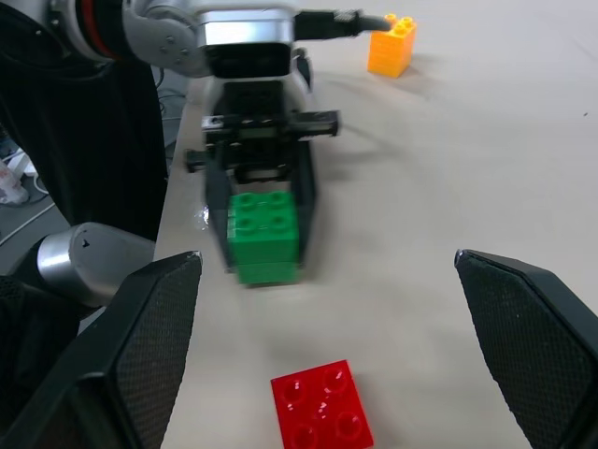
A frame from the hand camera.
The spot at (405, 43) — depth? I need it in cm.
31.6 cm
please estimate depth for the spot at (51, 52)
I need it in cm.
27.5 cm
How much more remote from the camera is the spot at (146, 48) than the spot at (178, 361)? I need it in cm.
16.9 cm
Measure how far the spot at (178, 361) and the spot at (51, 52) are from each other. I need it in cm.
29.5 cm
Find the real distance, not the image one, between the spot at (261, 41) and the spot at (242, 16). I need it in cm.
1.5 cm
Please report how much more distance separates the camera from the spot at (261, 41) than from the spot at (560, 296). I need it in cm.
10.8 cm
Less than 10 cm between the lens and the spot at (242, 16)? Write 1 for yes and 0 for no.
0
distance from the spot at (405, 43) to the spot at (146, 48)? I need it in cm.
21.1 cm
